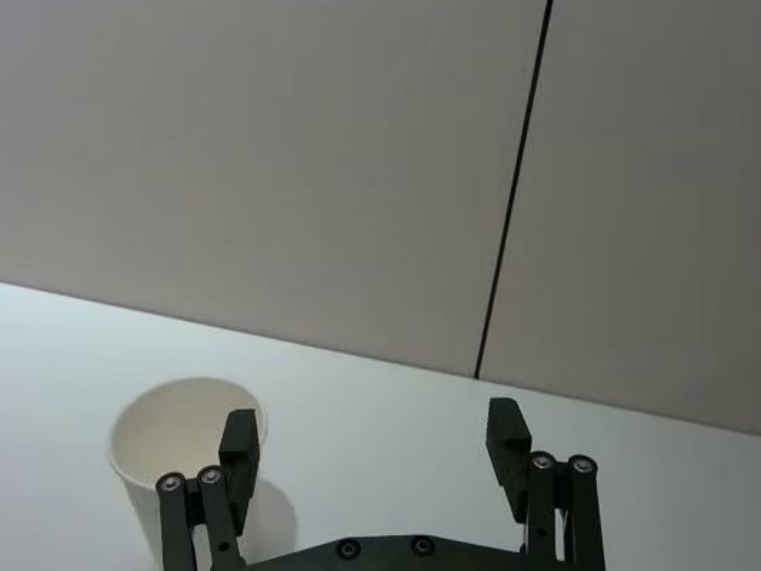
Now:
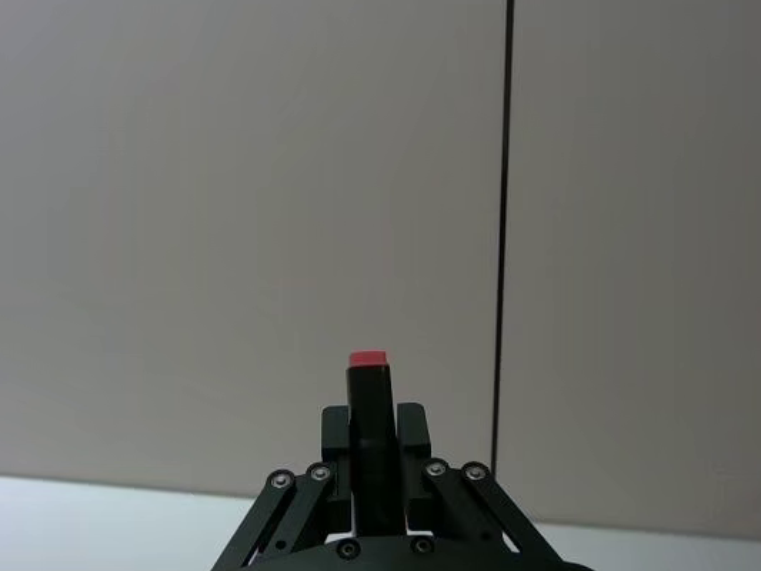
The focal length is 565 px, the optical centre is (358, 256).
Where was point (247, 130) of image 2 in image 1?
[317, 18]
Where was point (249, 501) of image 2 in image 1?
[278, 339]
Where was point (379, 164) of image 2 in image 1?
[426, 63]
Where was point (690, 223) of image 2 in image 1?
[683, 147]
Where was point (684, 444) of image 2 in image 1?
[644, 334]
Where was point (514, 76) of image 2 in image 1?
out of view
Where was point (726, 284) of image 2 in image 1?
[703, 203]
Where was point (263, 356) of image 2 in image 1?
[305, 218]
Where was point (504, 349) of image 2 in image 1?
[509, 236]
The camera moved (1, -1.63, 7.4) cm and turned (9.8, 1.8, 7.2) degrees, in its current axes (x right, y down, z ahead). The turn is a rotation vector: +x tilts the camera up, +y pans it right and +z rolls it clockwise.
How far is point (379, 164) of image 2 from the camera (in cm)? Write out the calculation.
Same point in image 1: (426, 63)
Lens distortion: small
With the camera's turn undone = (426, 63) rotated by (-9.8, -1.8, -7.2) degrees = (388, 161)
Disparity in x = 388 - 379 = 9 px, too small to triangulate
Estimated depth: about 35.4 cm
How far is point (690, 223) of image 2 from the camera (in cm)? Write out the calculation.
Same point in image 1: (683, 147)
Lens distortion: small
With the camera's turn undone = (683, 147) rotated by (-9.8, -1.8, -7.2) degrees = (643, 209)
Disparity in x = 643 - 690 = -47 px
Pixels from centre = 643 - 358 = 285 px
Depth = (focal length * move right - pixels from centre * move ahead) / disparity = (565 * 1 - 285 * 7.4) / (-47) = (565 - 2109) / (-47) = -1544 / (-47) = 32.9 cm
